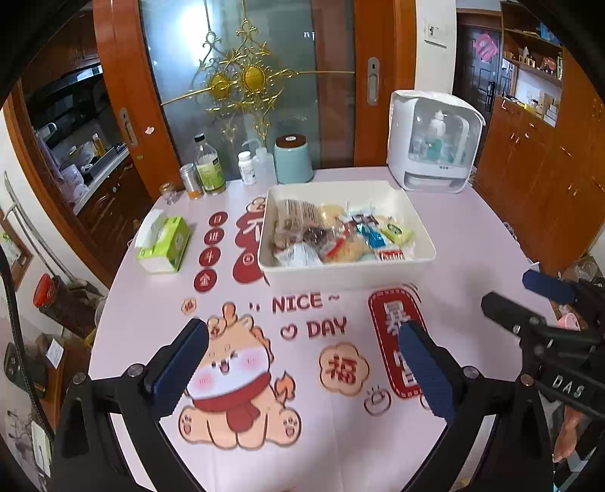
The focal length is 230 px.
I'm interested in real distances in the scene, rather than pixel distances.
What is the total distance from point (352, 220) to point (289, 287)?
20.5cm

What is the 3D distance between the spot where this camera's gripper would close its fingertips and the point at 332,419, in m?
0.264

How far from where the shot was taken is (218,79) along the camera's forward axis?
0.501 meters

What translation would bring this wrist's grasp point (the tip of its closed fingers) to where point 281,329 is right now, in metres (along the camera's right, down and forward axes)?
(-0.033, 0.092, 0.262)

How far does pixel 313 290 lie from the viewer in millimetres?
433

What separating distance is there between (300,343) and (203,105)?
0.703 metres

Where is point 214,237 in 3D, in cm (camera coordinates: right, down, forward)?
(-21.7, -4.9, 55.8)

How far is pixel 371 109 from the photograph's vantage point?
59.8 centimetres

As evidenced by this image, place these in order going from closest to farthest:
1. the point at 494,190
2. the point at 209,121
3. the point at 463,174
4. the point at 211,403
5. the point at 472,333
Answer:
the point at 211,403 → the point at 472,333 → the point at 463,174 → the point at 209,121 → the point at 494,190

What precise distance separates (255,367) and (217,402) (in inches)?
3.54

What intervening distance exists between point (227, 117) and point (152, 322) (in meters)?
0.611

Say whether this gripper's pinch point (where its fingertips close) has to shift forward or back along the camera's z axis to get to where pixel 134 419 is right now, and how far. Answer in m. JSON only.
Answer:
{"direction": "back", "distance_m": 0.088}

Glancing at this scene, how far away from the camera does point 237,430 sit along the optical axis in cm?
27.8

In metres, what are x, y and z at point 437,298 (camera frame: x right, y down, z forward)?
(0.271, 0.084, 0.399)

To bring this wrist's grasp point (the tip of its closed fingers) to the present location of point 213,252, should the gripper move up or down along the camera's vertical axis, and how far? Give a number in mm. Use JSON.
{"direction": "up", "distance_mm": 45}

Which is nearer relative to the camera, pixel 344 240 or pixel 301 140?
pixel 344 240

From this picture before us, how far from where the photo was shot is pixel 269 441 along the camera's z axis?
0.266 m

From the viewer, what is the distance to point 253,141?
675mm

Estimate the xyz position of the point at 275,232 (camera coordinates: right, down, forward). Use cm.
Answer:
(-5.3, -4.9, 47.6)

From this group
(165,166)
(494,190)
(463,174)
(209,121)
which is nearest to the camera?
(463,174)

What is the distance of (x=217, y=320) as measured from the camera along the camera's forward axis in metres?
0.408

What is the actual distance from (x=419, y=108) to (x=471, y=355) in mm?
576

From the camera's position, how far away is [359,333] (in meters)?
0.375

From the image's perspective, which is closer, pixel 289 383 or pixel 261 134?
pixel 289 383

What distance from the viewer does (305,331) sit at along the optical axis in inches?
15.20

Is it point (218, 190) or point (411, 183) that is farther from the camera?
point (218, 190)

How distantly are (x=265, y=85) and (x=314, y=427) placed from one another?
31.38 inches
